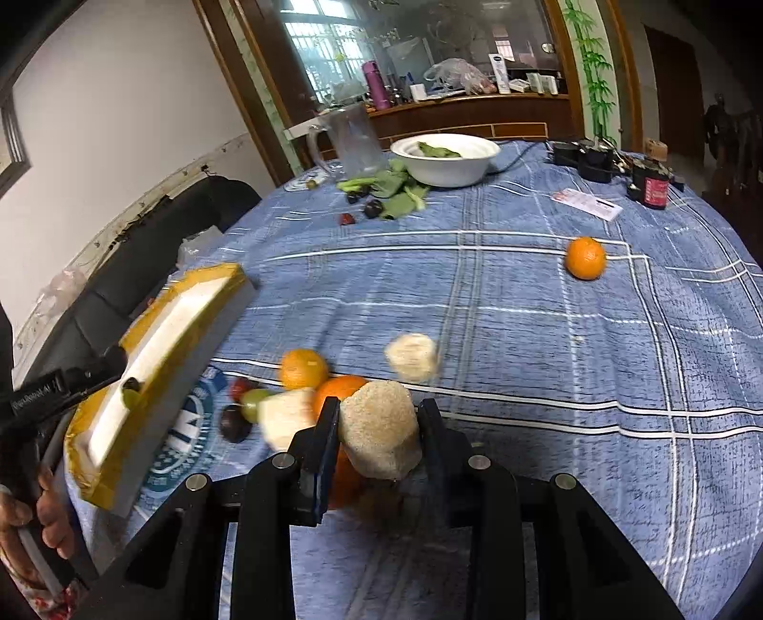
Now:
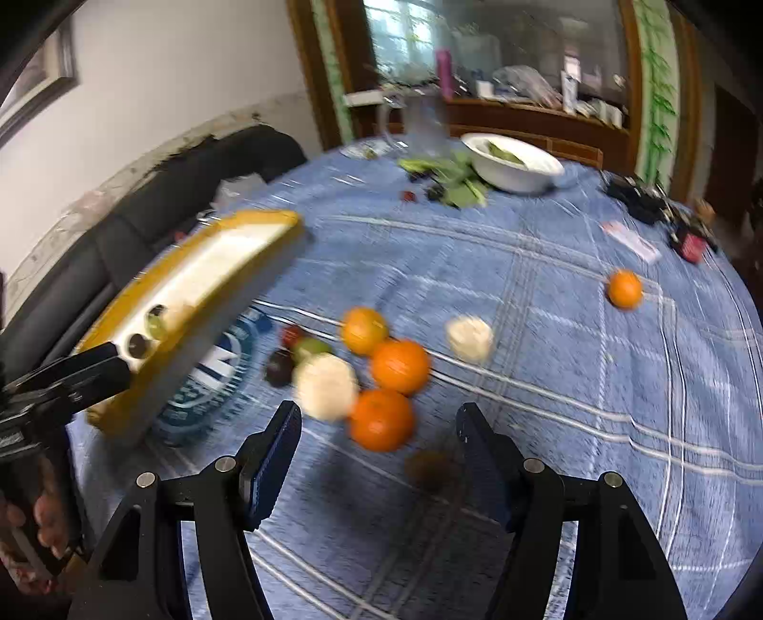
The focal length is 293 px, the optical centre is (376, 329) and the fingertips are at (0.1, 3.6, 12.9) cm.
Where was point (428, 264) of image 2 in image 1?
[367, 286]
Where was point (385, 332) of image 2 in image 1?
[325, 369]
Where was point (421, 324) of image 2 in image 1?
[364, 351]
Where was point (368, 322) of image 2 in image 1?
[302, 363]
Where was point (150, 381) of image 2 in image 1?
[129, 451]
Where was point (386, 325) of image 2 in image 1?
[326, 362]
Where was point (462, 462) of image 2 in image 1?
[419, 494]
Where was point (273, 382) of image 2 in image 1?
[229, 438]
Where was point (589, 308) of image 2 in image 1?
[548, 289]
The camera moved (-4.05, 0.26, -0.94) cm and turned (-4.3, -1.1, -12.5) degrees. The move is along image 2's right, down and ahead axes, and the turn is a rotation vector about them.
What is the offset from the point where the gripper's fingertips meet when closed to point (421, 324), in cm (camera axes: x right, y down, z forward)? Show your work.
In image 1: (364, 351)
Lens distortion: small
With the camera's turn undone = (364, 351) rotated by (4.3, 1.1, 12.5) degrees = (368, 327)
Shift in x = 368 - 421 = -53 px
Pixels from centre = 368 - 376 = -8 px
Depth = (focal length * move right - pixels from centre * move ahead) / shift = (293 * (-4.05) - (-8) * (-0.94)) / (-53) = (-1186.65 - 7.52) / (-53) = -1194.17 / (-53) = 22.5 cm
Right of the camera = (x - centre x) * depth / focal length = (421 - 376) * 22.5 / 293 = 3.5 cm
Down from the camera = (y - centre y) * depth / focal length = (324 - 329) * 22.5 / 293 = -0.4 cm
Offset = (right, down, depth) - fingertips = (3.5, -0.4, 22.5) - (0.1, 3.6, 12.9) = (3.4, -4.0, 9.6) cm
Between the fingers? no
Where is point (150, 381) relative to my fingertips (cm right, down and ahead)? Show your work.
In image 1: (129, 451)
Lens distortion: too large to triangulate
Depth ~ 17.6 cm
Right of the camera ~ -17.7 cm
Down from the camera ~ 4.1 cm
Offset = (right, down, depth) - fingertips = (-17.7, 4.1, 17.6) - (0.1, 3.6, 12.9) = (-17.8, 0.5, 4.7) cm
Between the fingers? no
